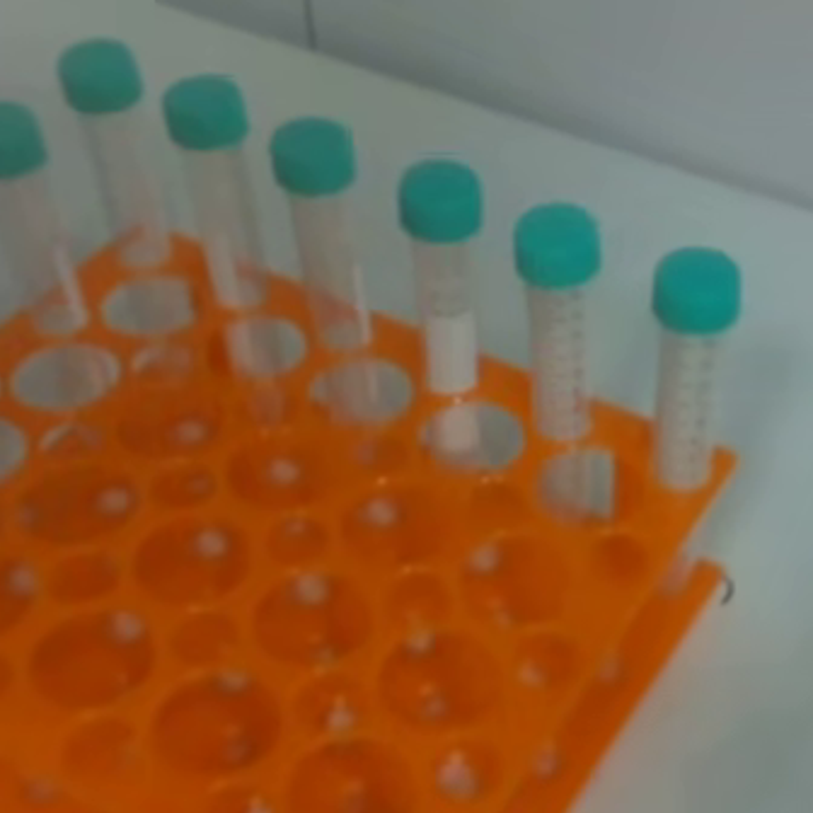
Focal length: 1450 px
1. What's the z-distance of the test tube seen at (557, 235) from the camera? Use metres.
0.335
2. How far off is the teal cap seen at (439, 194) from the test tube seen at (557, 235)? Use metres.
0.033
3. Measure the width of the teal cap seen at (439, 194) from the image. Use metres.
0.019
4. depth of the teal cap seen at (439, 194)
Use metres.
0.346
